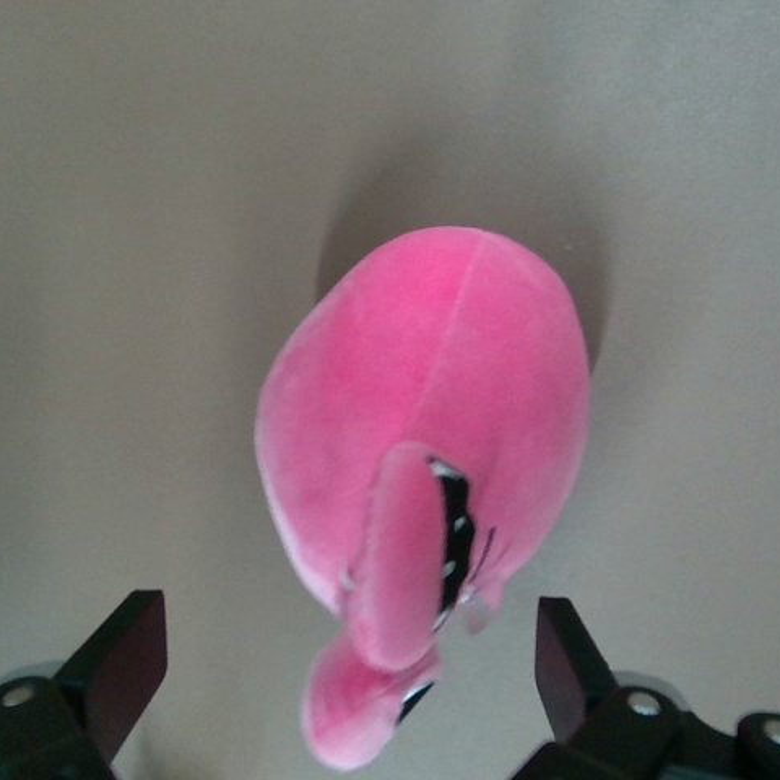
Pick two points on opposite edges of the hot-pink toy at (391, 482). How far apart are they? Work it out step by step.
True size ≈ 12.0 cm
Endpoints: (261, 393), (517, 569)
Size in pixels = √((517 - 261)² + (569 - 393)²) = 311 px
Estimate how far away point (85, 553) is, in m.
0.47
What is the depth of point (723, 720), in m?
0.34
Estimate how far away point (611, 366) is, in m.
0.30
